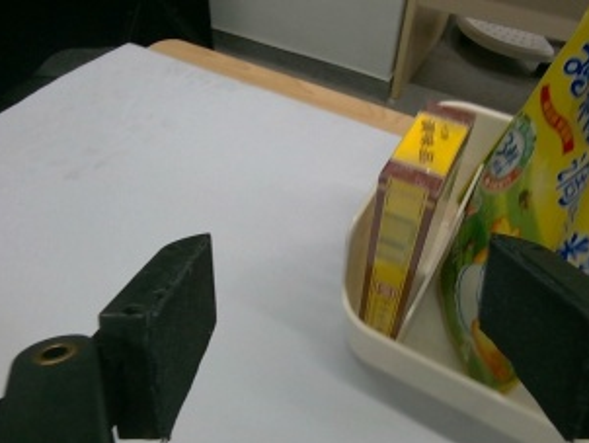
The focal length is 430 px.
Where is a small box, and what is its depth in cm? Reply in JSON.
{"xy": [418, 170], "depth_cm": 16.1}
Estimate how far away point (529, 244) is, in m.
0.09
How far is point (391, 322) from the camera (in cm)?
22.2
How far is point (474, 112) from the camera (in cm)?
24.6
